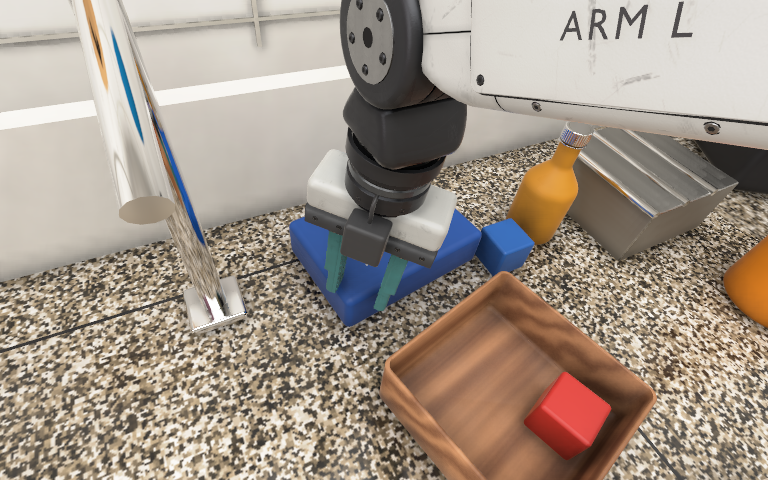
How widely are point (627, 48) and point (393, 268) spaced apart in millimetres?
267

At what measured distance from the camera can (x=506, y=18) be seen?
0.467ft

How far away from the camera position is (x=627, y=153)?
58.9 cm

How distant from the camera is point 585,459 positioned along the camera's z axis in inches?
15.21

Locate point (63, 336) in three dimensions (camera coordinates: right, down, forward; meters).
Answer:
(-0.334, 0.100, 0.425)

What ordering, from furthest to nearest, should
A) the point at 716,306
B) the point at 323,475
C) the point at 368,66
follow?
the point at 716,306 > the point at 323,475 > the point at 368,66

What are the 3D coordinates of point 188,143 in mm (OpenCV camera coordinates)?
(-213, -105, 446)

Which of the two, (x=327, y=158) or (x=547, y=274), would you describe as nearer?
(x=327, y=158)

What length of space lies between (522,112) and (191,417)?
0.392 metres

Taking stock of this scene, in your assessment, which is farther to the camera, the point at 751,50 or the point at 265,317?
the point at 265,317

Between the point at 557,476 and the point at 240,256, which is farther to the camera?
the point at 240,256

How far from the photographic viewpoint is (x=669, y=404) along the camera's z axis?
0.436 metres

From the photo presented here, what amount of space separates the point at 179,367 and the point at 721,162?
35.24 inches

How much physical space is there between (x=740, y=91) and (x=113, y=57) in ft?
0.800

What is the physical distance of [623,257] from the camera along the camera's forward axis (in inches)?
22.30

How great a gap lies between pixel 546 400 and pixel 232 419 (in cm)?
29.2

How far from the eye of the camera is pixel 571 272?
548mm

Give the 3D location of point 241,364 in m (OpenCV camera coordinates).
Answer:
(-0.147, 0.129, 0.423)

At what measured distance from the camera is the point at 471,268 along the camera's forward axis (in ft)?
1.760

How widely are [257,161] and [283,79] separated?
0.103m

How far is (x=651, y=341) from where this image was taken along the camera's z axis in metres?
0.487

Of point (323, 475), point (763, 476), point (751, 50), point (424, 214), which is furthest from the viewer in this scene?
point (763, 476)

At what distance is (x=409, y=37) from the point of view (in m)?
0.183
